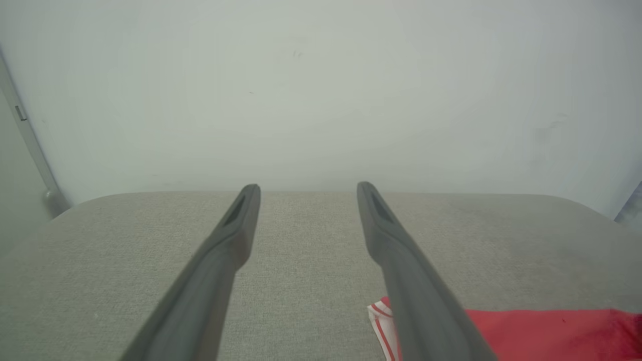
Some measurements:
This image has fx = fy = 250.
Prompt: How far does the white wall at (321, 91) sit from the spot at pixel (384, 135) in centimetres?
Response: 21

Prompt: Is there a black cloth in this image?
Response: no

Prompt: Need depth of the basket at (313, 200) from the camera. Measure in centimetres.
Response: not visible

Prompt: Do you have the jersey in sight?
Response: yes

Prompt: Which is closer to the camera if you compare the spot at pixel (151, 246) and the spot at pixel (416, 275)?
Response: spot at pixel (416, 275)

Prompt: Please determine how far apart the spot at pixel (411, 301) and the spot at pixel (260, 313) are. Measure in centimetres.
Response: 24

